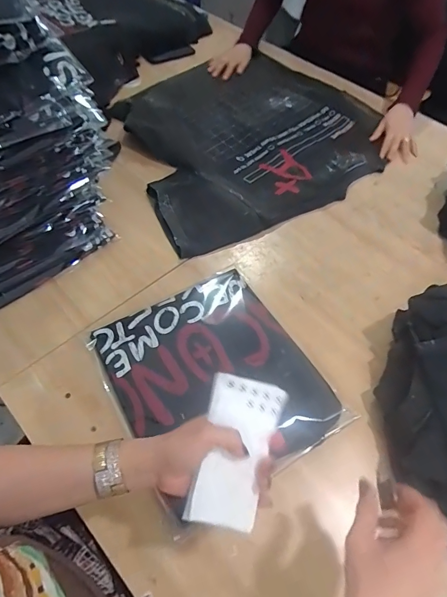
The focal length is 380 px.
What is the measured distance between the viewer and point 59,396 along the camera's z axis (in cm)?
55.7

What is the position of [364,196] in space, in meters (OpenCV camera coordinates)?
(0.304, -0.221, 0.831)

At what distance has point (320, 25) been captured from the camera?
1.17 m

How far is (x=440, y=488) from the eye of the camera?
1.545 ft

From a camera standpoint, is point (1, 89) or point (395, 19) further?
point (395, 19)

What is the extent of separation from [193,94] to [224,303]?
0.68 metres

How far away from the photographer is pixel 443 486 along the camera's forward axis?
470 mm

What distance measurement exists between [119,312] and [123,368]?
0.382 ft

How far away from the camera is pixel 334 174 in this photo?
883mm

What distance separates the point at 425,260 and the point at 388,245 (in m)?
0.08

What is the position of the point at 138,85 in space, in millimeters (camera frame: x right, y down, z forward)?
(-238, -594, 1073)

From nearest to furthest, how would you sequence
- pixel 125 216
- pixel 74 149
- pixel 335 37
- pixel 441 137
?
pixel 74 149 < pixel 125 216 < pixel 441 137 < pixel 335 37

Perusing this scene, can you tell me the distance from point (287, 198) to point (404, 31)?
67.6 cm

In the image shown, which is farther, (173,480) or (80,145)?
(80,145)

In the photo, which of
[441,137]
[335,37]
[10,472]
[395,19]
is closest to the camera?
[10,472]

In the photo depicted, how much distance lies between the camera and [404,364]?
1.793 ft

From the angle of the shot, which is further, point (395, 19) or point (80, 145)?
point (395, 19)

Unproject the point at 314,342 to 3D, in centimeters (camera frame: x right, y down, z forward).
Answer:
(15.2, 7.4, 64.2)

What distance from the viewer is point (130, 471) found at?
370 mm

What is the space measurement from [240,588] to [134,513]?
149 mm

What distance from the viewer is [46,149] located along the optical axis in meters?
0.57

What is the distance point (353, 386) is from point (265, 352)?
14.5cm

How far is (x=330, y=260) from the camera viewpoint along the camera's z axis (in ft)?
2.37
